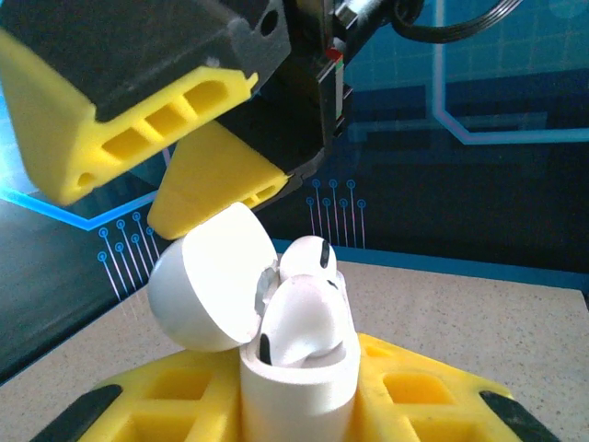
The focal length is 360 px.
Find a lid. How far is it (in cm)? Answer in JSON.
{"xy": [205, 278], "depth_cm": 5.7}
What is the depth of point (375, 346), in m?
0.073
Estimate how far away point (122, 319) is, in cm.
59.5
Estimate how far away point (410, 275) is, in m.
0.596
